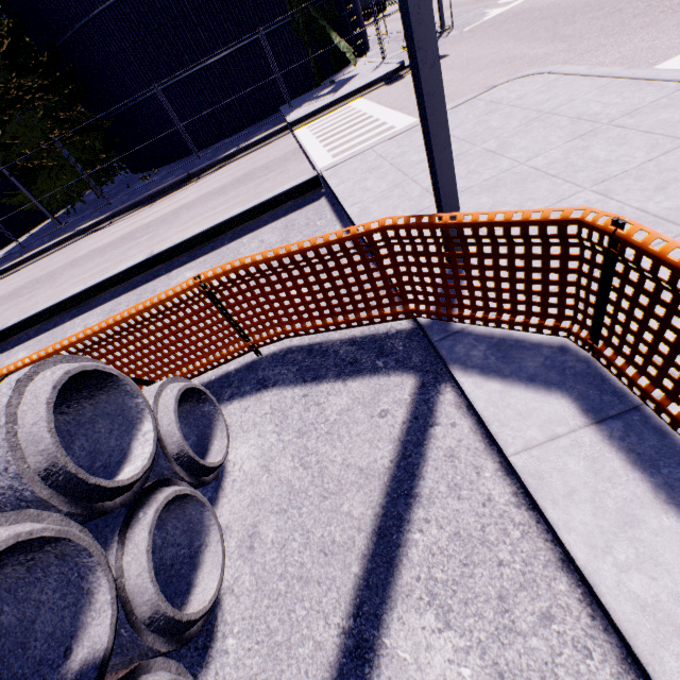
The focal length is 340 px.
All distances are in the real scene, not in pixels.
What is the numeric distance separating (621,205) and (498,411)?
112 inches

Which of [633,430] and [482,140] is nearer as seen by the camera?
[633,430]

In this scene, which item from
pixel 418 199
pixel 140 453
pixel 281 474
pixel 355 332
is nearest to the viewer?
pixel 140 453

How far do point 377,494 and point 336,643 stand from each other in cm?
92

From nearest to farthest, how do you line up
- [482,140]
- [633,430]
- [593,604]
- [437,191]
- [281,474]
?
[593,604], [633,430], [281,474], [437,191], [482,140]

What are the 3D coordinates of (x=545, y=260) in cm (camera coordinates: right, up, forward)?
(148, 57, 245)

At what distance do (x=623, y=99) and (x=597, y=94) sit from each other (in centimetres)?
58

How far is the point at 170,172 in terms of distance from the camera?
17016 mm

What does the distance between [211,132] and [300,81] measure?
5.25 m

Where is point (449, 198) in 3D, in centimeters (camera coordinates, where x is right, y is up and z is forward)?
(108, 139, 332)

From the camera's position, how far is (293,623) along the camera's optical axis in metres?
2.27

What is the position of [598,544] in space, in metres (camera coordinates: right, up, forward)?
(1.43, -1.13, 1.88)

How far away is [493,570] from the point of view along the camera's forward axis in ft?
6.82

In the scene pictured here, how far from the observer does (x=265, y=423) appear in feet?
11.6

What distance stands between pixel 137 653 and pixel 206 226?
317 inches

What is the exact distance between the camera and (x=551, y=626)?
183 centimetres

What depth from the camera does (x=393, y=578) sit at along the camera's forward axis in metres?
2.23

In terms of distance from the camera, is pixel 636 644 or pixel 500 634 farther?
pixel 500 634

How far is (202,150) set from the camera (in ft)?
59.8

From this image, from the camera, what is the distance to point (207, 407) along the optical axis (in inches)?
142

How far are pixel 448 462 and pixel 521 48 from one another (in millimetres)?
12743

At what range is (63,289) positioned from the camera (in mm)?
10172
